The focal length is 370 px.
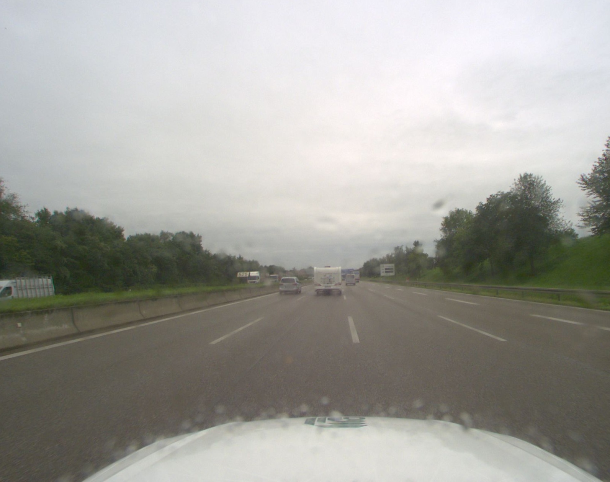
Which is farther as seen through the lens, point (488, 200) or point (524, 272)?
point (488, 200)

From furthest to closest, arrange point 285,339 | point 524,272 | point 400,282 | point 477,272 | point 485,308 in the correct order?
point 400,282
point 477,272
point 524,272
point 485,308
point 285,339

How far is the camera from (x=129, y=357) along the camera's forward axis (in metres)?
7.53

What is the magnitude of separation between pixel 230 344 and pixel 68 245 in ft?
198

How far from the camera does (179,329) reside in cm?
1139

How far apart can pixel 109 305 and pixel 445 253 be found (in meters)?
64.5

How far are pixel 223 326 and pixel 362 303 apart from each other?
11.5 meters

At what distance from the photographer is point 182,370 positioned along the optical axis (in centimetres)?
618

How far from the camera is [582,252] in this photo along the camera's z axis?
133 feet

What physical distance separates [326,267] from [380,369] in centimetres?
2624

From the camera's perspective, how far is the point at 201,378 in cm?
561

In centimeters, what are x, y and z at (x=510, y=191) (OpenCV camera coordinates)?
(3010, -707, 5306)

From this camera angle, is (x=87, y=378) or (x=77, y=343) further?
(x=77, y=343)

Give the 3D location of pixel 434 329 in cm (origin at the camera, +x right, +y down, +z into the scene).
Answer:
(371, 250, 1018)

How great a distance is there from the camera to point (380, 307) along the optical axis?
1830 centimetres

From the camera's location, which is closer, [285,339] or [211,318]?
[285,339]

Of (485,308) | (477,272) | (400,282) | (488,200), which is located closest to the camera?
(485,308)

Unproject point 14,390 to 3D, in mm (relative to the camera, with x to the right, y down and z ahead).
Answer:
(-4028, 2075, 5316)

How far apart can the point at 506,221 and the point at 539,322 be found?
40.3m

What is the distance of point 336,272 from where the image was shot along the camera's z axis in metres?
31.7

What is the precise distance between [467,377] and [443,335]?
4.03 m

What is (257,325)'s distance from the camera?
39.6ft

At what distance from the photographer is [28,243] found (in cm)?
4804
